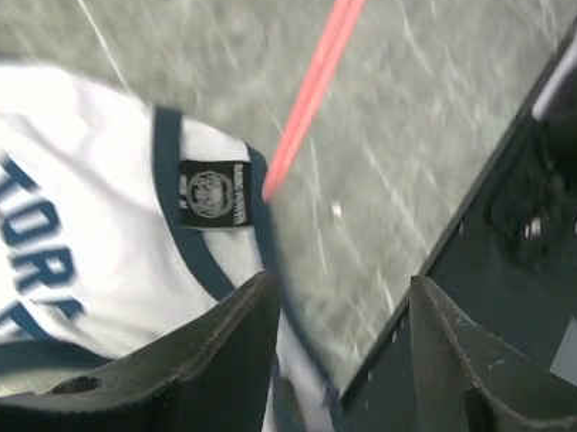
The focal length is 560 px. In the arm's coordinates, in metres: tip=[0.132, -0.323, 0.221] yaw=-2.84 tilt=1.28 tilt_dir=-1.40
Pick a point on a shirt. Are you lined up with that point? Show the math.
Shirt: pixel (56, 232)
Spot straight below the gripper: (221, 365)
Gap right in the picture: about -0.094 m
Gap up in the picture: about 0.055 m
Picture right, in the arm's axes = (cos(yaw), sin(yaw)) = (cos(-2.84), sin(-2.84)) = (-0.955, -0.297)
Picture up, in the arm's axes = (-sin(yaw), cos(yaw)) = (0.297, -0.955)
Move = gap right * picture right + gap up * picture up = -0.094 * (-0.955, -0.297) + 0.055 * (0.297, -0.955) = (0.106, -0.025) m
New position = tip + move = (0.132, -0.323) + (0.106, -0.025) = (0.238, -0.348) m
Length of the move = sqrt(0.106^2 + (-0.025)^2) = 0.109 m
Lined up (within 0.02 m)? 0.109 >= 0.02, so no
